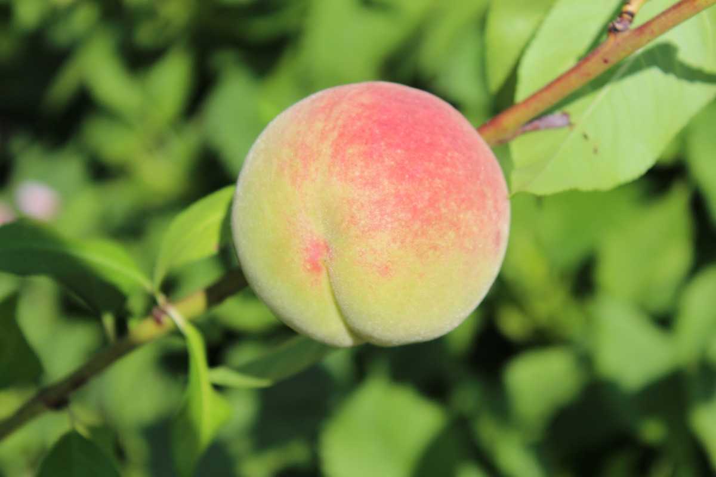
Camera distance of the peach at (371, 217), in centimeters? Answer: About 26.7 centimeters.
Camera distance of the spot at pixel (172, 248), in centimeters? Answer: About 32.1 centimeters.
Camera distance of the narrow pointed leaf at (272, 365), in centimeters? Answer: About 32.2 centimeters.
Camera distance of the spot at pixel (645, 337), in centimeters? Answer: About 48.2 centimeters.
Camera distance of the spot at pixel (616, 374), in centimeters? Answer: About 47.1 centimeters.
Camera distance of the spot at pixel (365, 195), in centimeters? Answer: About 26.7 centimeters.
